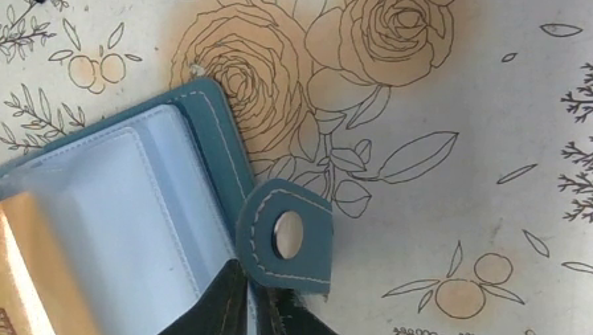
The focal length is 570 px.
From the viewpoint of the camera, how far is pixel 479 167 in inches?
5.35

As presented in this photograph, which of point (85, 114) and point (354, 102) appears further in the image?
point (85, 114)

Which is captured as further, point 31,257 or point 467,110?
point 31,257

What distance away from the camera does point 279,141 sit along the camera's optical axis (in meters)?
0.148

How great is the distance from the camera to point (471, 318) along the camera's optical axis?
5.58 inches

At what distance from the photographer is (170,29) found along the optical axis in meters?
0.152

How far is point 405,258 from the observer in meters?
0.144

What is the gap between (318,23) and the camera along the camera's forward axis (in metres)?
0.141

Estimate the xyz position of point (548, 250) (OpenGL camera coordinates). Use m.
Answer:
(0.058, -0.019, -0.134)

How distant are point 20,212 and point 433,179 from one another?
114mm

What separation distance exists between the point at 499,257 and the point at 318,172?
0.048 metres

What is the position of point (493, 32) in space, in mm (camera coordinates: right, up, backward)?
(43, 29, -131)

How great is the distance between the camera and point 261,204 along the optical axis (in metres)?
0.138

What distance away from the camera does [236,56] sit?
0.485ft

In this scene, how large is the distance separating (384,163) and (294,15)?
0.042 meters

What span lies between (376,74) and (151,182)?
0.064 metres

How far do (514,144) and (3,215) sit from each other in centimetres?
13.4

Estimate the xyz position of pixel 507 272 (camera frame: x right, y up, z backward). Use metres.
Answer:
(0.050, -0.025, -0.138)

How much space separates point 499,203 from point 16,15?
14.3cm

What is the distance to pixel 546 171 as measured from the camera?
13.2 centimetres
